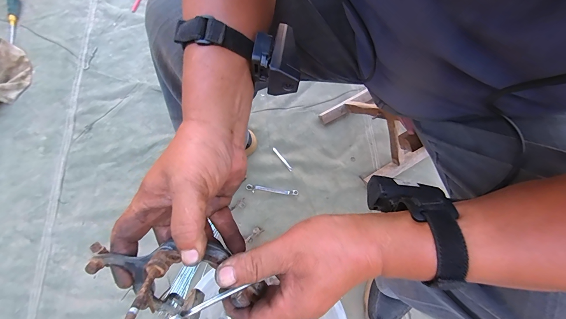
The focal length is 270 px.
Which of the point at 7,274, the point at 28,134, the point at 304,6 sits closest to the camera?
the point at 304,6

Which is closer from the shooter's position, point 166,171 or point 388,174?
point 166,171

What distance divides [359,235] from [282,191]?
1.745 feet

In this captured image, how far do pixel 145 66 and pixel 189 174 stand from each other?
815 millimetres

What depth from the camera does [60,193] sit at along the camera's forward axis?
72.4cm

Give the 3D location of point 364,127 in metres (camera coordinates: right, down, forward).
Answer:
(0.242, -0.094, 0.798)

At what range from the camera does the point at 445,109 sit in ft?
1.024

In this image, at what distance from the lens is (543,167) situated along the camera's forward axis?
26.9 cm

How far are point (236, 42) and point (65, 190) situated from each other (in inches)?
29.55

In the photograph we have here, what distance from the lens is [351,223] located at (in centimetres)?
21.6

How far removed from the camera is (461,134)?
351mm

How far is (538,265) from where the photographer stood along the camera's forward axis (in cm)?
18.8

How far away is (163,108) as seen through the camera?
2.571ft

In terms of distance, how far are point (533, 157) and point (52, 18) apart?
51.51 inches

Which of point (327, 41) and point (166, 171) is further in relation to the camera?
point (327, 41)

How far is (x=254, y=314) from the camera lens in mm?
212

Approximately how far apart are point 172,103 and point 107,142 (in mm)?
418

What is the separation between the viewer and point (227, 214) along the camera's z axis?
0.848 ft

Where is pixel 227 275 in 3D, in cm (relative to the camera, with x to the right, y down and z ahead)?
(-4.1, 8.5, 19.8)

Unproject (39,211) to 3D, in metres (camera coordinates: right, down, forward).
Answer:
(-0.638, 0.137, 0.704)

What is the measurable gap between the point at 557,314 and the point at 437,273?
127 mm

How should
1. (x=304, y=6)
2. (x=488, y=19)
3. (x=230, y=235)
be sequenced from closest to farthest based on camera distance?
1. (x=488, y=19)
2. (x=230, y=235)
3. (x=304, y=6)

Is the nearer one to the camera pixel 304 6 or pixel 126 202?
pixel 304 6
